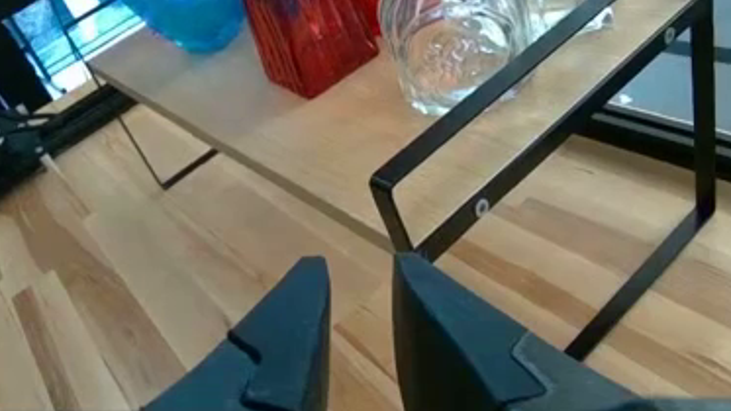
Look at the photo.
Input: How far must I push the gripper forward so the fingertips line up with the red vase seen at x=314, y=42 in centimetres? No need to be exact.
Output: 25 cm more.
